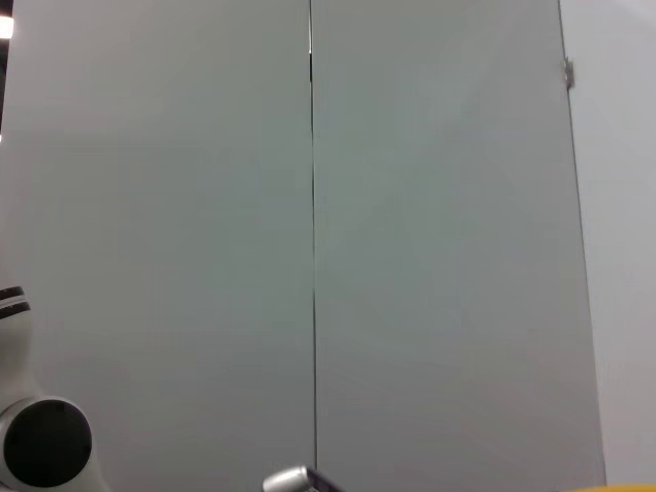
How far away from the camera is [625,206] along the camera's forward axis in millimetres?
846

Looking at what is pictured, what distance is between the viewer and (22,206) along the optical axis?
768mm

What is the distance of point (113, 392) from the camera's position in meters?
0.745

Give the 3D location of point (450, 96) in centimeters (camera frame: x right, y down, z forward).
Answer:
(18.0, -21.9, 92.0)

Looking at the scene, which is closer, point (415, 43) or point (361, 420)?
point (361, 420)

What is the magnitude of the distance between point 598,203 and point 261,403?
1.793 ft

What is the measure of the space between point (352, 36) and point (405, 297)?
1.257ft

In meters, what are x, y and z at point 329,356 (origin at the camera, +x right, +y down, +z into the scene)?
(0.001, 0.142, 0.806)

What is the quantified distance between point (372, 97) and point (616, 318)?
453 mm

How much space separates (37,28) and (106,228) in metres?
0.279

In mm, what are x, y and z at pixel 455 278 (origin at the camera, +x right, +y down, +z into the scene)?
(176, 45, 863)

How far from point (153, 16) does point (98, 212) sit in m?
0.281

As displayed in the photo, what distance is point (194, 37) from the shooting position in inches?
33.74

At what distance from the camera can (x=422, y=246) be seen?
862mm

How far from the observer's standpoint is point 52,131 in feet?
2.601

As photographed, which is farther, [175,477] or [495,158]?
[495,158]

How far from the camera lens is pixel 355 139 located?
0.875m

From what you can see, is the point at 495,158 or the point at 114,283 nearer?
the point at 114,283

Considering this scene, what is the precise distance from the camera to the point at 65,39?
821 millimetres

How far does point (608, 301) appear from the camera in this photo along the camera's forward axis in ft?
2.835

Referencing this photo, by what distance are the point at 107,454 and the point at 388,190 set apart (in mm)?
484
